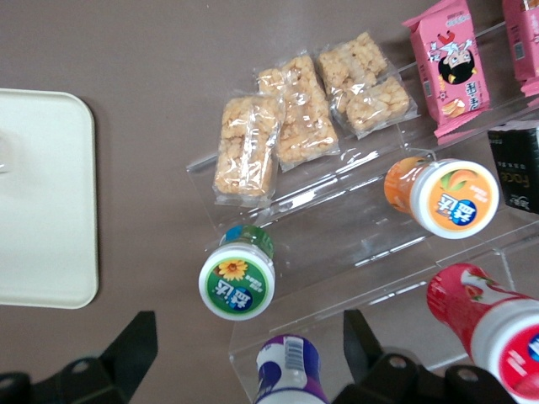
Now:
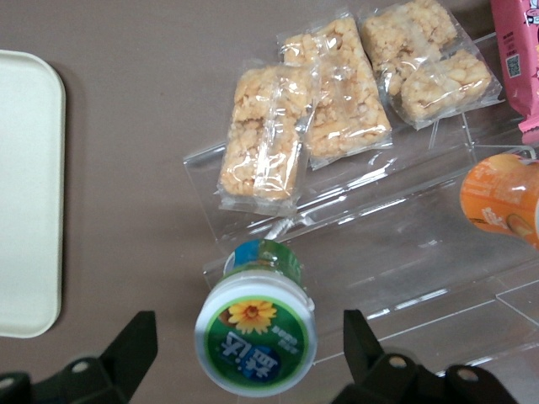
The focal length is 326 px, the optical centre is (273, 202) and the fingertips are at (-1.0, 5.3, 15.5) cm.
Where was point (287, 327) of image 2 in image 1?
[255, 276]
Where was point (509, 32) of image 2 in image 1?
[422, 64]
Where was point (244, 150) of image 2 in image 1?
[231, 160]
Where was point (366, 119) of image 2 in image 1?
[319, 133]
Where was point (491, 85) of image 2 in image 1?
[410, 104]
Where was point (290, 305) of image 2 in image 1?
[256, 262]
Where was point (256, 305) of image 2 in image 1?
[235, 263]
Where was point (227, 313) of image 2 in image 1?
[218, 268]
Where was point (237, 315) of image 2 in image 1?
[224, 269]
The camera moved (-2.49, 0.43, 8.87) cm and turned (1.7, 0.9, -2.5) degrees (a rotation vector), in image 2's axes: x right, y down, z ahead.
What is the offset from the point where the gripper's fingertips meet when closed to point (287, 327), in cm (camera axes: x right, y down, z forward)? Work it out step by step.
Match in image 1: (255, 276)
Lens distortion: small
With the camera's turn undone = (255, 276) rotated by (-1.7, -0.9, 2.5) degrees = (246, 285)
Parallax in y = 285 − 327 = -42 px
Pixels from centre = 285 − 202 = 83 px
Depth = (focal length × move down − pixels from centre × move ahead) / parallax = (326 × 0.43 − 83 × 8.87) / (-42) = (140.18 − 736.21) / (-42) = -596.03 / (-42) = 14.2 cm
Right of the camera = (x − centre x) × depth / focal length = (287 − 273) × 14.2 / 326 = 0.6 cm
Down from the camera = (y − centre y) × depth / focal length = (327 − 202) × 14.2 / 326 = 5.4 cm
From the fingertips = (right, down, depth) − fingertips = (0.6, 5.4, 14.2) − (-1.0, 5.3, 15.5) = (1.6, 0.1, -1.3) cm
If I closed now, would that point be between the fingertips? yes
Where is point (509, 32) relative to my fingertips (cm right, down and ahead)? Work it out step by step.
Match in image 1: (422, 64)
Lens distortion: small
With the camera's turn undone = (422, 64) rotated by (-1.7, -0.9, 2.5) degrees = (420, 83)
Parallax in x = 420 − 509 = -89 px
Pixels from centre = 420 − 273 = 147 px
Depth = (focal length × move right − pixels from centre × move ahead) / parallax = (326 × (-2.49) − 147 × 8.87) / (-89) = (-811.74 − 1303.89) / (-89) = -2115.63 / (-89) = 23.8 cm
Right of the camera ≈ 17.5 cm
Down from the camera ≈ -12.6 cm
From the fingertips = (right, down, depth) − fingertips = (17.5, -12.6, 23.8) − (-1.0, 5.3, 15.5) = (18.5, -17.9, 8.3) cm
If I closed now, would that point be between the fingertips? no
